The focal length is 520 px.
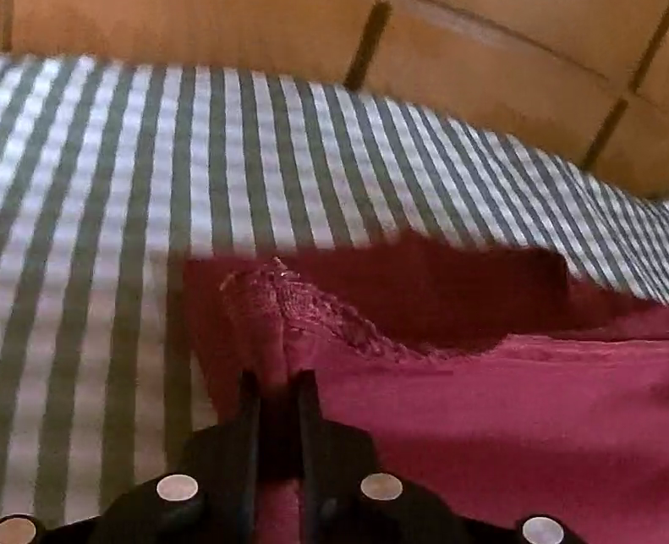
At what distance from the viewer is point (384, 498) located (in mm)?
76

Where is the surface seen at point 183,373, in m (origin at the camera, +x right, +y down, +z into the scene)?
(-0.073, 0.050, 0.244)

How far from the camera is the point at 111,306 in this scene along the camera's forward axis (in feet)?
0.84

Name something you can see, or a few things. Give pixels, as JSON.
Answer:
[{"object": "dark red garment", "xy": [574, 422]}]

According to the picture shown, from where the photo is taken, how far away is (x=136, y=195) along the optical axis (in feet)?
1.06

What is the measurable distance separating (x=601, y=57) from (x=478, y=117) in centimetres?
19.0

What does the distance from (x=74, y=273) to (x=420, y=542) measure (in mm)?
252

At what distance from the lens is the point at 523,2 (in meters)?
0.49

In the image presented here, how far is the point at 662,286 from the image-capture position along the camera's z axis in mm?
519

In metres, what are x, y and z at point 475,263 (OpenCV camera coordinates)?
(0.104, -0.006, 0.375)

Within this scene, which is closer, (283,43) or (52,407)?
(52,407)

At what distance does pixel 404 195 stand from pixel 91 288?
268mm

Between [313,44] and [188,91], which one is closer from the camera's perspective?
[188,91]

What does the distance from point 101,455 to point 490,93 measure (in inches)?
21.79

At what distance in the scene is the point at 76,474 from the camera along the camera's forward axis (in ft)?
0.61

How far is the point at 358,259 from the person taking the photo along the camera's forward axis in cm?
34.3

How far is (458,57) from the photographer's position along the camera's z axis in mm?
536

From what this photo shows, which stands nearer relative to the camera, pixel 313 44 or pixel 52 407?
pixel 52 407
